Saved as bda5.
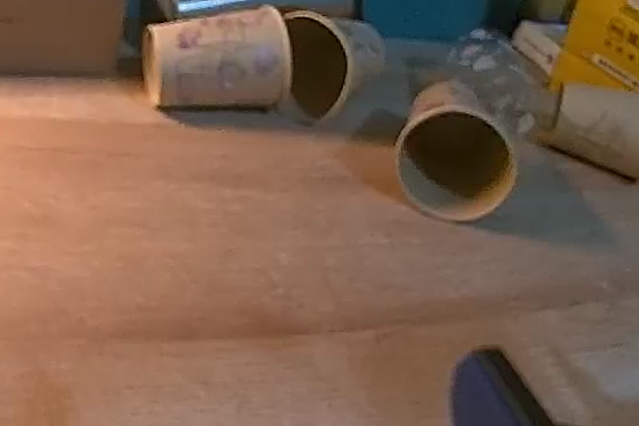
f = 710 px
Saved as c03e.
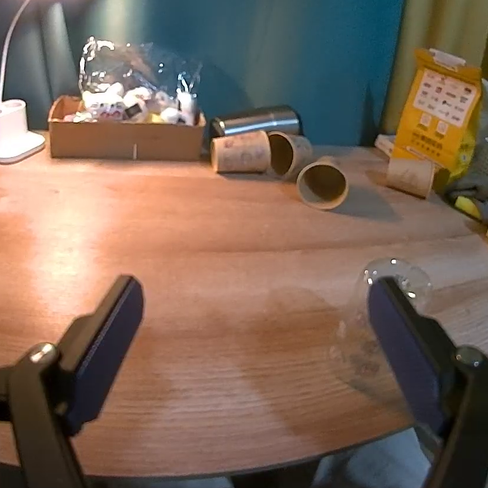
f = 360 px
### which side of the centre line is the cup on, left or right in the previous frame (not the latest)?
left

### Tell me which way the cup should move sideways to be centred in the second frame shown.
left

